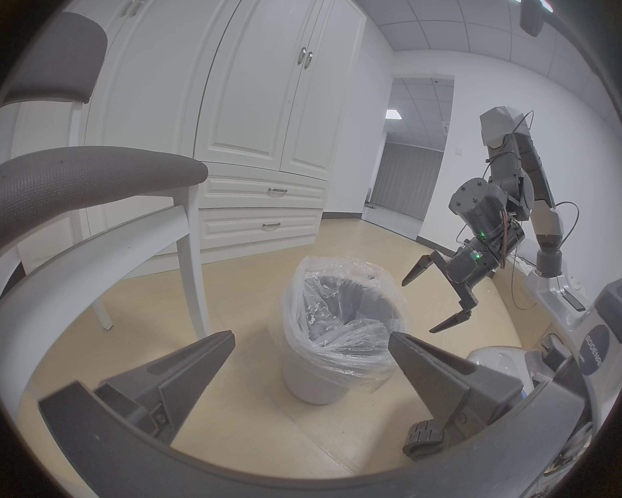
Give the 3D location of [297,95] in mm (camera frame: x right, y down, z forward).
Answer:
(-63, -732, 644)

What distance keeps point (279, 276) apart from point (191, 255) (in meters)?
0.568

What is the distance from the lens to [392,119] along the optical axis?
4133 mm

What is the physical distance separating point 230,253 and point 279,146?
565 millimetres

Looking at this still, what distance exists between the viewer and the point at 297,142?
777 mm

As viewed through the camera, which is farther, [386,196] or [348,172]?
[386,196]

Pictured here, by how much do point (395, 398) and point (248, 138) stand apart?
1016 millimetres

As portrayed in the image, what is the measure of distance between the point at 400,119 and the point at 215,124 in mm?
5660

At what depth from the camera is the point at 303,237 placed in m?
1.117

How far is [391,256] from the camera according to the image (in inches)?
52.49

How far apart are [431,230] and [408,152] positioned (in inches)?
203.98

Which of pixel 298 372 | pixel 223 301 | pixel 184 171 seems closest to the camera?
pixel 184 171

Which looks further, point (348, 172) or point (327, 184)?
point (348, 172)

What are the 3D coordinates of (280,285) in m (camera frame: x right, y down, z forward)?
(-0.128, 0.153, 0.712)

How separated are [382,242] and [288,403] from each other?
1.615m

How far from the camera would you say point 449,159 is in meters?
1.596

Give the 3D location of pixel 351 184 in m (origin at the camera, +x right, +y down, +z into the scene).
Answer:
(0.544, -0.858, 2.165)

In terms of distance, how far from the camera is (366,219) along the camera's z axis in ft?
9.141

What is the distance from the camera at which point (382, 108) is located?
6.360ft

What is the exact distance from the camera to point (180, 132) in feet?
1.388

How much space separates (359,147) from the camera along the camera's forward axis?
1943 millimetres

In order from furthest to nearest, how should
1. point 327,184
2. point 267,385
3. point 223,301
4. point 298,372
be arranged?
point 327,184
point 223,301
point 267,385
point 298,372

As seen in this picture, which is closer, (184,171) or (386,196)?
(184,171)
